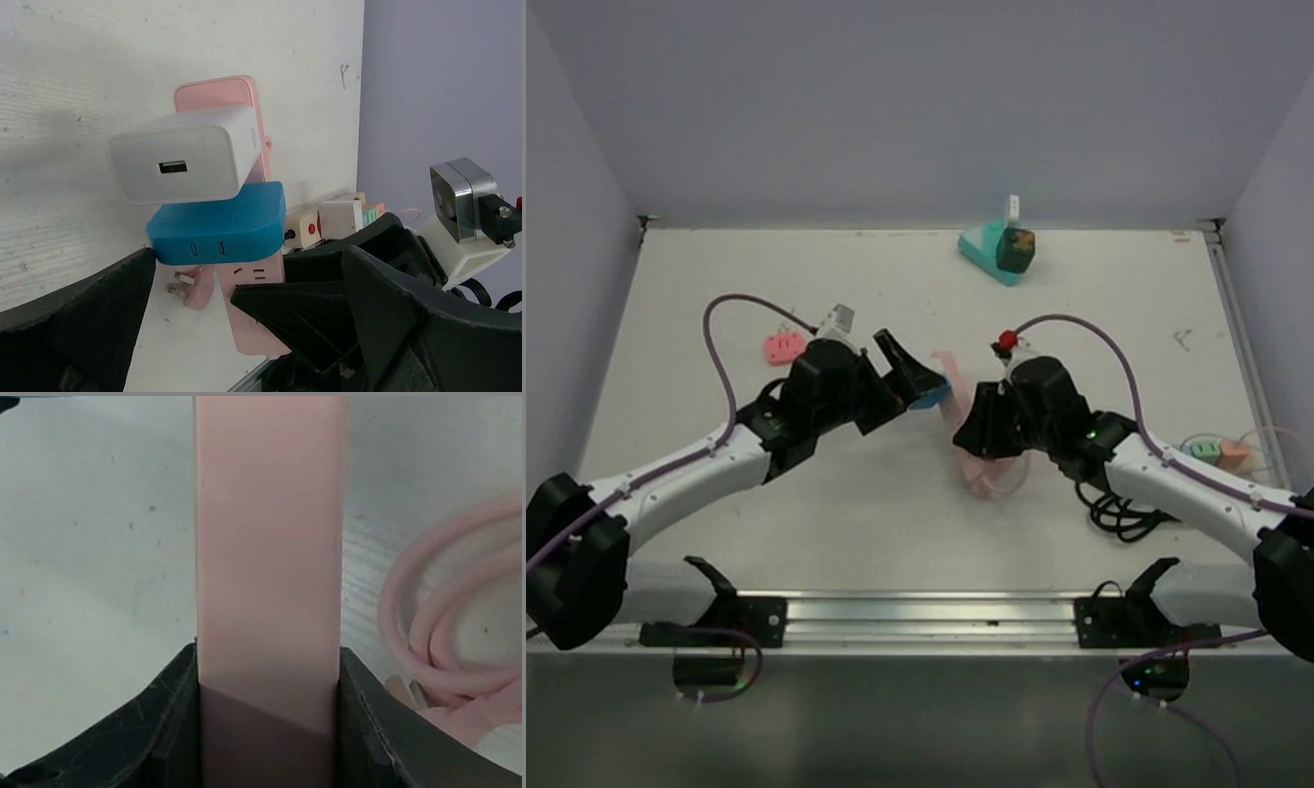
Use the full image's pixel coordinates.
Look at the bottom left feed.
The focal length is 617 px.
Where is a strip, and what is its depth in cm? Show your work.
Position in the image: (273, 435)
Endpoints: (197, 577), (339, 577)
Size in pixels = 339 - 197 = 142 px
Real size: about 2.6 cm
Depth = focal length * real size / size in pixels = 617 * 2.6 / 142 = 11.3 cm
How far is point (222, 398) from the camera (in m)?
0.11
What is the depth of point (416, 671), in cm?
23.2
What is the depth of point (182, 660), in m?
0.13
